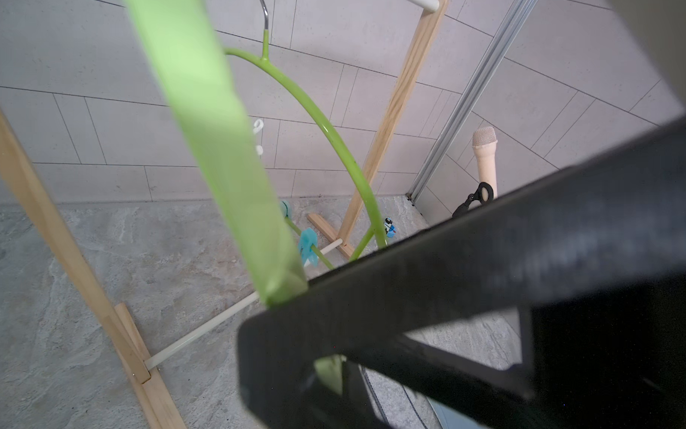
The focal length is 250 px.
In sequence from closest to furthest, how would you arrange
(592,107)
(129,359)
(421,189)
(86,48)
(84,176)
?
(129,359) < (86,48) < (84,176) < (592,107) < (421,189)

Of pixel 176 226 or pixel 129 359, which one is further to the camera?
pixel 176 226

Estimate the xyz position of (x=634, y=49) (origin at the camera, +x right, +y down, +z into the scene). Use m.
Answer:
(0.532, -0.281, 0.479)

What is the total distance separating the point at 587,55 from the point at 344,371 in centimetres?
75.8

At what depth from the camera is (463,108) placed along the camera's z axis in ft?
2.45

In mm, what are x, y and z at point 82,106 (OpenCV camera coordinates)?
(-434, -169, 416)

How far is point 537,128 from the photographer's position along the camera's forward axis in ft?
1.99

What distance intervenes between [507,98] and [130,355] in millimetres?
881

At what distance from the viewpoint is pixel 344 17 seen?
1.610 feet

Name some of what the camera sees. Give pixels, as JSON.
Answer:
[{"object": "hanger", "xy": [320, 117]}]

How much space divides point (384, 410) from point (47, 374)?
457 millimetres

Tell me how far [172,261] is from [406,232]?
22.65 inches

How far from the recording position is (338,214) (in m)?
0.69

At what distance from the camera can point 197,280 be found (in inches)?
17.43

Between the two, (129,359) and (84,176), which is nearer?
(129,359)

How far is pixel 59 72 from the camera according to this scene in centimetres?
38.1

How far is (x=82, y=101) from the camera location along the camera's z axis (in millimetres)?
413

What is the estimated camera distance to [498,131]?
68.1 cm
